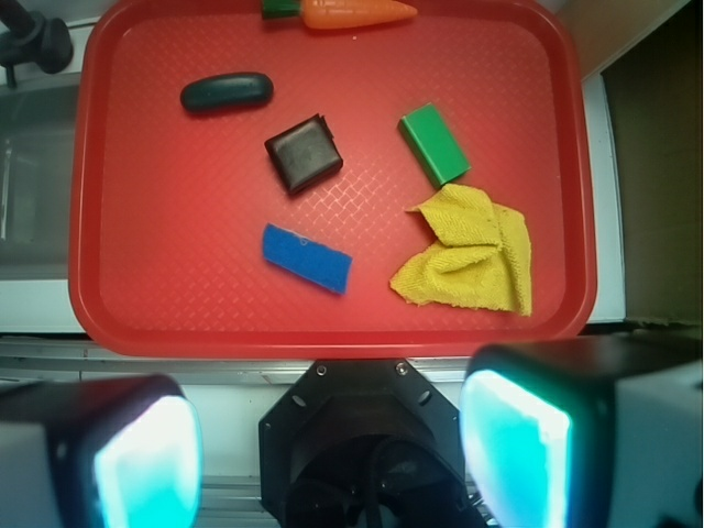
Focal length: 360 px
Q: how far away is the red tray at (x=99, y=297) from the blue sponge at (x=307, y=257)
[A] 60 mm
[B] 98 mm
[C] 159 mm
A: C
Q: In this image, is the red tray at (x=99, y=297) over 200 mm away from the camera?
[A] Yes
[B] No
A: A
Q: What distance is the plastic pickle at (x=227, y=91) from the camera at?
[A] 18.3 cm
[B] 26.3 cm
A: B
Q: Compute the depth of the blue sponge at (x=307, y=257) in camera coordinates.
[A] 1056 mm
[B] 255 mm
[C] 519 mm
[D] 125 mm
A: B
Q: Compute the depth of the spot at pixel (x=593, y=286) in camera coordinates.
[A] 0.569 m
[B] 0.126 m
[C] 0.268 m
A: C
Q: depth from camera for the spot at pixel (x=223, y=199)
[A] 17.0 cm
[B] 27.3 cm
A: B
